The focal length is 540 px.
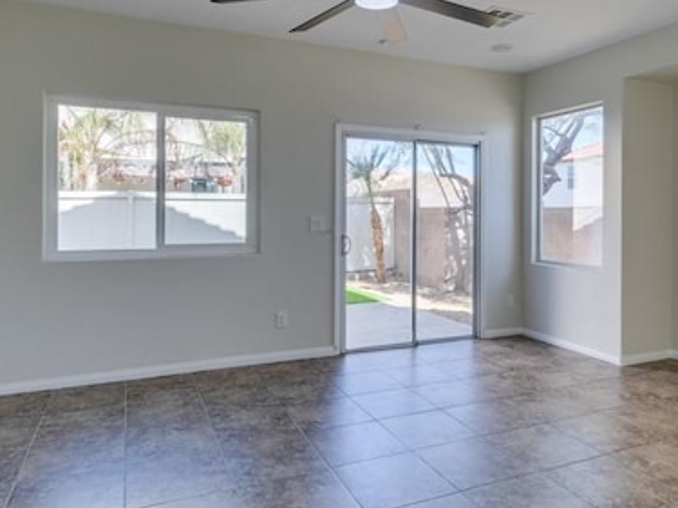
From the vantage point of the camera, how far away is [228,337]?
4.64 meters

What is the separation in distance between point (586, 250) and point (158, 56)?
4.12 meters

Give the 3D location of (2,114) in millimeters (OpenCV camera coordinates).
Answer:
(-2354, -997, 3922)

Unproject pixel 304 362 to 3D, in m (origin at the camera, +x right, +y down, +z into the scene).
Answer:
(-0.28, 0.92, 4.75)

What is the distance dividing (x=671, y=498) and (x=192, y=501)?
2.20 metres

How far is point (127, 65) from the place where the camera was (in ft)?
13.7

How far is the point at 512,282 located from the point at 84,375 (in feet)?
13.2

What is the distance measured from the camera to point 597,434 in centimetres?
316

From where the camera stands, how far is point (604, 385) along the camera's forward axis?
4.01 m

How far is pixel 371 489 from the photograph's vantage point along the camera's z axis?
2.65 meters

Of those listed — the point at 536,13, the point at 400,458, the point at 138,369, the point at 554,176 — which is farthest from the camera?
the point at 554,176

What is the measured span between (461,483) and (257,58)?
358 cm

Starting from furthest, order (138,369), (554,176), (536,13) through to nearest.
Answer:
(554,176) → (138,369) → (536,13)

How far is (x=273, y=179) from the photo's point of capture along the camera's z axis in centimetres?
466

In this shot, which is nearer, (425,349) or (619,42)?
(619,42)

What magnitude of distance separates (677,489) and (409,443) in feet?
4.40

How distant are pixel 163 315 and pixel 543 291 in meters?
3.61

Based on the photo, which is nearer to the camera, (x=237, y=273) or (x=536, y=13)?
(x=536, y=13)

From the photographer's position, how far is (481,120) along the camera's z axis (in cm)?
536

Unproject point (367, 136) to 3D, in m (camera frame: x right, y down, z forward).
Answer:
(0.29, -1.12, 5.00)

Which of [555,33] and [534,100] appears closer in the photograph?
[555,33]

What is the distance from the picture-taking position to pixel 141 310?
14.4 feet

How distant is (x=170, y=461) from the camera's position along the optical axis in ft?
9.85
